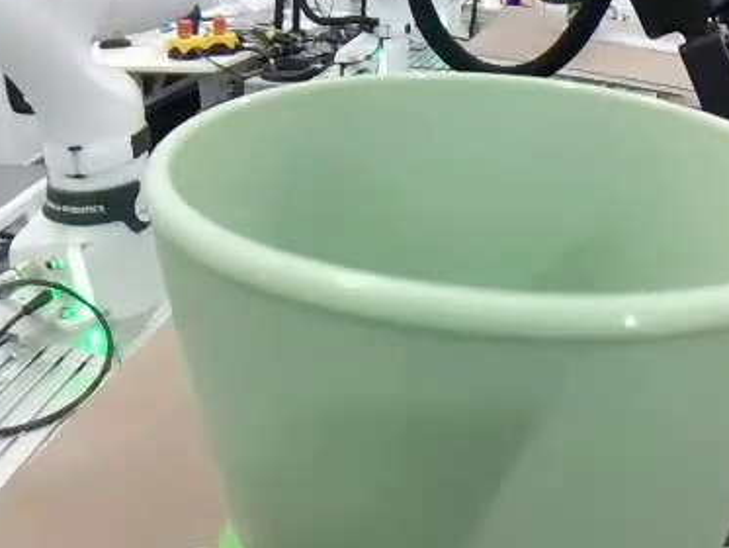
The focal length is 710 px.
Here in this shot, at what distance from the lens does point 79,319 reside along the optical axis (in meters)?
0.698

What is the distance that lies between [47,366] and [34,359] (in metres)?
0.026

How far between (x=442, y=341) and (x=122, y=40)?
2342 millimetres

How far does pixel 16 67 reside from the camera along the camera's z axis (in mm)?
586

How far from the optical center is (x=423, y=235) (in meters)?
0.126

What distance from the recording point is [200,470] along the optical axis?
0.373m

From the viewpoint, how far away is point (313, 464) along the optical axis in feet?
0.219

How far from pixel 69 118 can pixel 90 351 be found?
0.758ft

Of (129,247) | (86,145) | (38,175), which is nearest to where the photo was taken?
(86,145)

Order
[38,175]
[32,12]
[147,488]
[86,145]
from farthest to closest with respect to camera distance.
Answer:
[38,175]
[86,145]
[32,12]
[147,488]

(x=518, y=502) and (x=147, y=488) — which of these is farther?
(x=147, y=488)

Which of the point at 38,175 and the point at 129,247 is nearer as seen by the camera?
the point at 129,247

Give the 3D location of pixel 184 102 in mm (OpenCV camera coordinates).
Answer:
(-570, -533, 2132)

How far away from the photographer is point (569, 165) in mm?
117

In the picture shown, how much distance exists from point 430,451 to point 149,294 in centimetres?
72.2

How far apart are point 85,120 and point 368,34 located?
1.166 m

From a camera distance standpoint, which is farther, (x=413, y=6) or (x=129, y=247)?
(x=129, y=247)

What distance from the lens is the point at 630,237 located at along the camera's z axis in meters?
0.114

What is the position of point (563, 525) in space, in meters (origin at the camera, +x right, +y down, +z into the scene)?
(0.019, 0.024, 0.063)

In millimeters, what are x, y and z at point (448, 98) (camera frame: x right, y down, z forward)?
(14, -30, 116)

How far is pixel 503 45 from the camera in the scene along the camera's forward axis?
1678 mm

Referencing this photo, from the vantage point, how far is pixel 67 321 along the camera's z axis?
2.297 feet

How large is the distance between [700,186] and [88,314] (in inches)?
27.06
